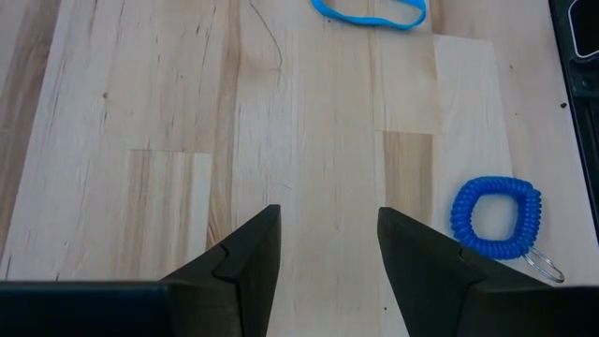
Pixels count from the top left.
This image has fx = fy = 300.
How distant is the blue coil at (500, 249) from the gripper fingertips? Answer: Roughly 4.4 inches.
